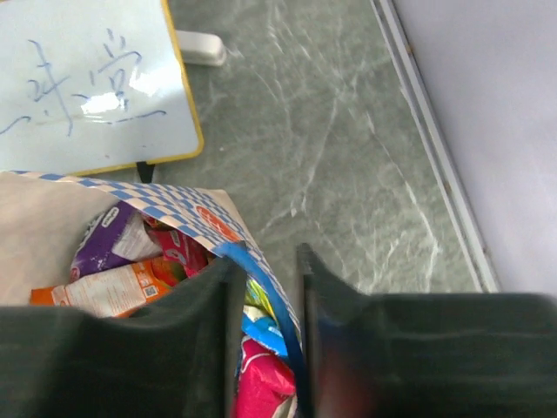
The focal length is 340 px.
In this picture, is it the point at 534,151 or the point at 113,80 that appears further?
the point at 113,80

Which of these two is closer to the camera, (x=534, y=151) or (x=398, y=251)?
(x=534, y=151)

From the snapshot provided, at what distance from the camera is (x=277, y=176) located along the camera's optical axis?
46.8 centimetres

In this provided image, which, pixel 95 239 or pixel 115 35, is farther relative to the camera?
pixel 115 35

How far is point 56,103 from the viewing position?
0.42m

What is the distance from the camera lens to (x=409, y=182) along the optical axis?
1.494 ft

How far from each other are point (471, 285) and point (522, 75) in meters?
0.26

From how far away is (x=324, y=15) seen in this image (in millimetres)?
484

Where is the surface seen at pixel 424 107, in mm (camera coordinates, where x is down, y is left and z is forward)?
(-137, -193, 472)

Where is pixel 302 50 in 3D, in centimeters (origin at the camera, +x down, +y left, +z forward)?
(-22.1, -2.5, 48.1)

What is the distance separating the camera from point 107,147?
0.44 m

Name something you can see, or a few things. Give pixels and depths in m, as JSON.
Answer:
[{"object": "purple packet", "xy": [109, 239], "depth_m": 0.360}, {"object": "whiteboard", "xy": [87, 78], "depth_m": 0.406}]

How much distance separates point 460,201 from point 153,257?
0.40 meters

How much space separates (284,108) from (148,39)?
0.19 meters

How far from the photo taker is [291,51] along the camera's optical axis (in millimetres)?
482

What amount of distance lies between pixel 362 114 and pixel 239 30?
0.21 metres

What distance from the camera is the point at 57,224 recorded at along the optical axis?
12.93 inches

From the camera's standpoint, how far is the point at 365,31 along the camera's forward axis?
47.8 cm
